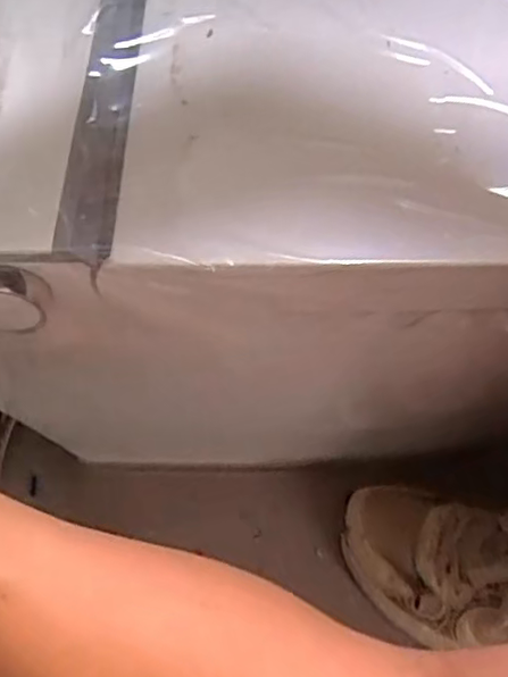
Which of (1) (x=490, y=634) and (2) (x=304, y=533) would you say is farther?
(2) (x=304, y=533)

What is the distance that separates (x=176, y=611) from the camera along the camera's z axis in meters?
0.247

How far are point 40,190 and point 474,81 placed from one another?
21.5 centimetres

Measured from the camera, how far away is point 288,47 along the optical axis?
327 mm

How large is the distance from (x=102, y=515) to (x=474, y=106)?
481 millimetres

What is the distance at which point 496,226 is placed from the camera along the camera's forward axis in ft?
0.923

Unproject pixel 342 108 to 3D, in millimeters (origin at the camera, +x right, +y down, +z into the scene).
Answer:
(43, -112, 312)

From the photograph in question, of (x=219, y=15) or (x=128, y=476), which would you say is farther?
(x=128, y=476)

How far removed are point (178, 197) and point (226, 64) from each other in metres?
0.089

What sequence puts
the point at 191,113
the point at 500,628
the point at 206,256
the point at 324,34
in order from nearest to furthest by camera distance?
1. the point at 206,256
2. the point at 191,113
3. the point at 324,34
4. the point at 500,628

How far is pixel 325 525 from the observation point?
0.630 m

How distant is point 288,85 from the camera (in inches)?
12.48

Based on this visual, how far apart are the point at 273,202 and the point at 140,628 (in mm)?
169

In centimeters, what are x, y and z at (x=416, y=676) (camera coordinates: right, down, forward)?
(5.7, 11.6, 25.8)

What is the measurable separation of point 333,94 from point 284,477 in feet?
1.339

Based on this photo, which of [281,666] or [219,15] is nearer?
[281,666]

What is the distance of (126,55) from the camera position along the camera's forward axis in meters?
0.305

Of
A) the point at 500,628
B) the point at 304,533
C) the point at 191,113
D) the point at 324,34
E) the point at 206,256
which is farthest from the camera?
the point at 304,533

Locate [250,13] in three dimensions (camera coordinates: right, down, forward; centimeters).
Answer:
(-0.2, -17.3, 33.2)

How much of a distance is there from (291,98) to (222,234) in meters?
0.088

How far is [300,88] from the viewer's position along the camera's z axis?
316 mm

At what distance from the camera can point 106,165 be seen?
27.9 centimetres

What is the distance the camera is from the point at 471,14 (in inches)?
13.41
